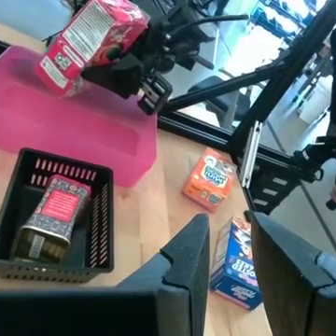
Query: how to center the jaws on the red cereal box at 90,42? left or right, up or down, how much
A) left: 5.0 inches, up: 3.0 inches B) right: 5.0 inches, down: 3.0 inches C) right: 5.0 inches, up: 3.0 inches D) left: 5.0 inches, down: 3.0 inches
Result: A)
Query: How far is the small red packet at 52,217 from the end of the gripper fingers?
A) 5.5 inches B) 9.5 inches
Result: B)
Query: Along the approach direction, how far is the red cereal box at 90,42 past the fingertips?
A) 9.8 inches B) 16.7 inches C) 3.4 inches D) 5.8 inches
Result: A)
